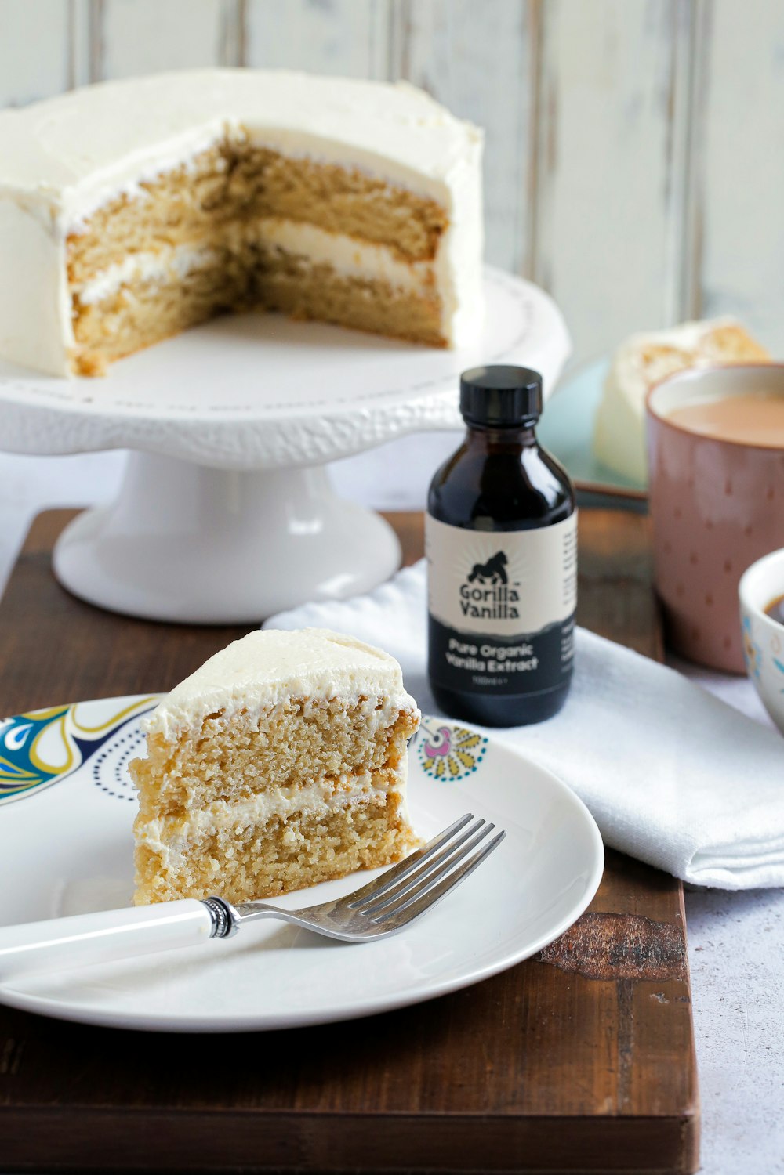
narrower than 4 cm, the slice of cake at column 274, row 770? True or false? false
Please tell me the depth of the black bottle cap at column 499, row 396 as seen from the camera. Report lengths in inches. about 26.0 in
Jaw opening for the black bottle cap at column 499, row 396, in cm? about 2.5 cm
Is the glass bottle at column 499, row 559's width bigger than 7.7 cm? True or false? false
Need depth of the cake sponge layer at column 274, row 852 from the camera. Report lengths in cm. about 60.7 cm
